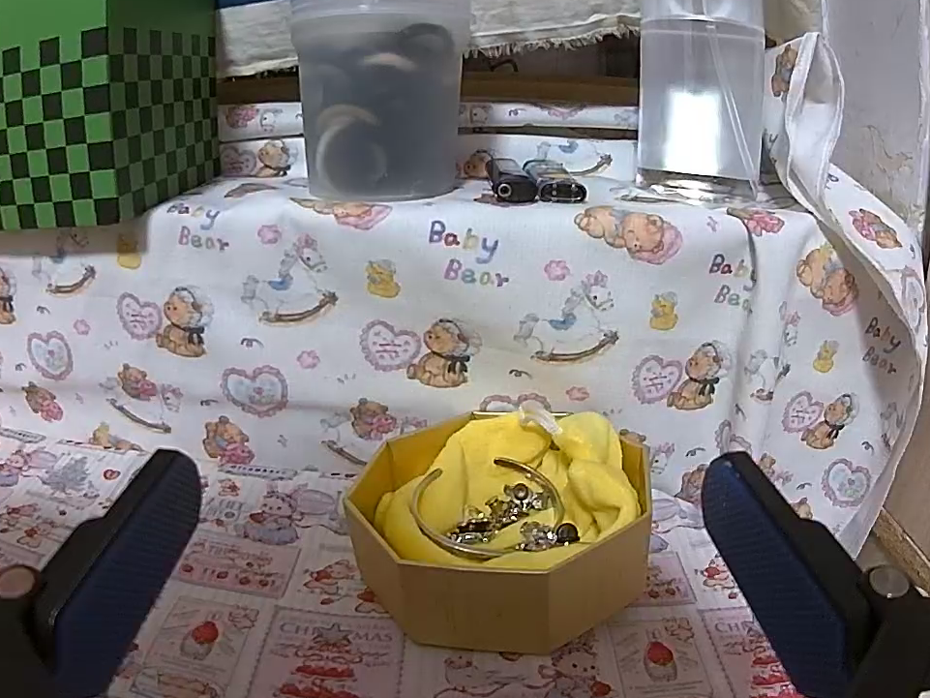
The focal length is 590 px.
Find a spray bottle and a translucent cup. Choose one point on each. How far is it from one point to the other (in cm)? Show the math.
Spray bottle: pixel (702, 2), depth ≈ 27.1 cm
Translucent cup: pixel (379, 46), depth ≈ 25.4 cm
Gap across the image ≈ 17.1 cm
Depth gap = 27.1 − 25.4 = 1.7 cm
Distance = √(gap across the image² + depth gap²) = √(17.1² + 1.7²) = 17.2 cm
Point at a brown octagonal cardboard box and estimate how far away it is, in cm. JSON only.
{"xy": [482, 610], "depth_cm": 17.7}
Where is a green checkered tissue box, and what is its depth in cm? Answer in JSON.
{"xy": [57, 90], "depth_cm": 22.0}
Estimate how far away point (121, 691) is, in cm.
14.8
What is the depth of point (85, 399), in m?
0.296
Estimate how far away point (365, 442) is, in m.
0.294
